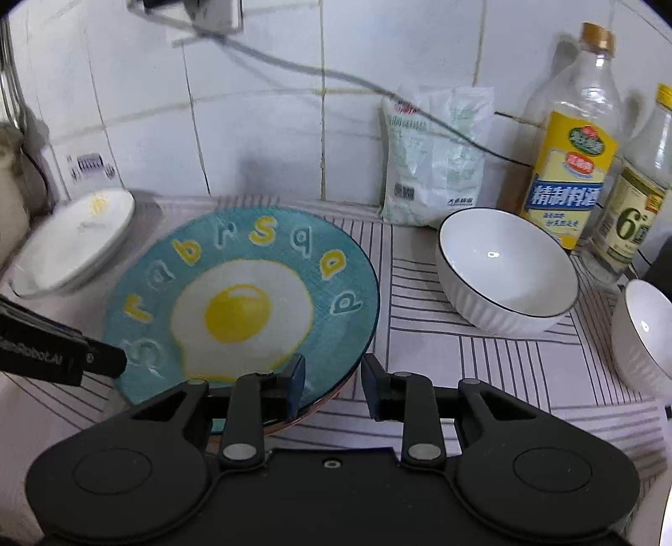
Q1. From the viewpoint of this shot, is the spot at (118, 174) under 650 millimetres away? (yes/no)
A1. Yes

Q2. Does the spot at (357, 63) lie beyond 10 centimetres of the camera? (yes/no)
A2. Yes

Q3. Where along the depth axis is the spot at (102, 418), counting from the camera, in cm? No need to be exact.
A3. 17 centimetres

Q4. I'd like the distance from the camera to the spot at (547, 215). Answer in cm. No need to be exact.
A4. 24 centimetres

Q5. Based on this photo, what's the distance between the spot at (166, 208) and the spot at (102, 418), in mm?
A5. 265 millimetres

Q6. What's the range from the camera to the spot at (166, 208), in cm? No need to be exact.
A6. 34 centimetres

